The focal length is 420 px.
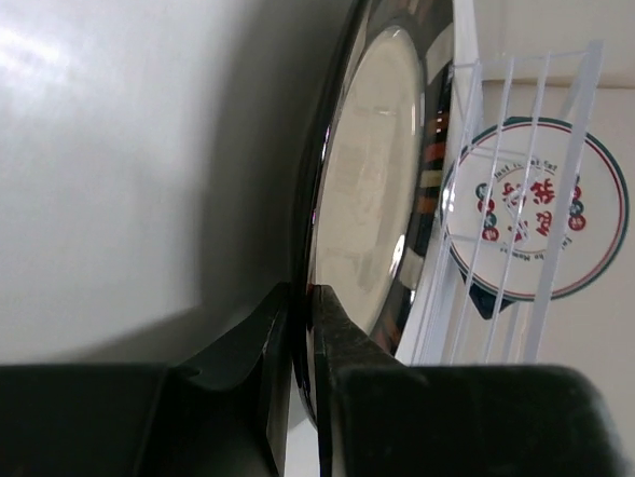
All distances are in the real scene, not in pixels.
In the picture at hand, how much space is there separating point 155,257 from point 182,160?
2.3 centimetres

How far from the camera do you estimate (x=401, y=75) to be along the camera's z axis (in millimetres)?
203

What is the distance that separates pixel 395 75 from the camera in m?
0.19

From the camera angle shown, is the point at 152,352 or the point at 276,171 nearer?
the point at 152,352

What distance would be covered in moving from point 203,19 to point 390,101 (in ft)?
0.41

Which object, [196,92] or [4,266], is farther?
[196,92]

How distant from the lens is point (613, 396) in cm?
65.4

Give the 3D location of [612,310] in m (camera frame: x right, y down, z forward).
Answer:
(0.473, 0.115, 0.665)

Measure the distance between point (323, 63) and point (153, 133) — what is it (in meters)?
0.09

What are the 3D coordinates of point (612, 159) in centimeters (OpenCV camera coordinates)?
(28.3, -7.6, 40.0)

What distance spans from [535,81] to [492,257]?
0.44 metres

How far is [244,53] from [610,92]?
0.78m

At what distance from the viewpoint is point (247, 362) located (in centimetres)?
7.9

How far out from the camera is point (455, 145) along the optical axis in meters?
0.42

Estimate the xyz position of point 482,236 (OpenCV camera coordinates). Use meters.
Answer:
(0.171, -0.002, 0.436)

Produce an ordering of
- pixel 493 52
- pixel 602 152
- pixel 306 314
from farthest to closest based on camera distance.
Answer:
pixel 493 52, pixel 602 152, pixel 306 314

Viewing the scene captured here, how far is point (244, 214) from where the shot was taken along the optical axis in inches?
4.97

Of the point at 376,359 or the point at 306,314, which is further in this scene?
the point at 306,314

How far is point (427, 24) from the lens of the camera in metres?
0.20

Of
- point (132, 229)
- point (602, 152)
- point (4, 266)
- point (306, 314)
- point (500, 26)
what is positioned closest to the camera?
point (4, 266)

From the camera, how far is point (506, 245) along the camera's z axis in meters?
0.43

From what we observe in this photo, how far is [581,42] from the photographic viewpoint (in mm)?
572
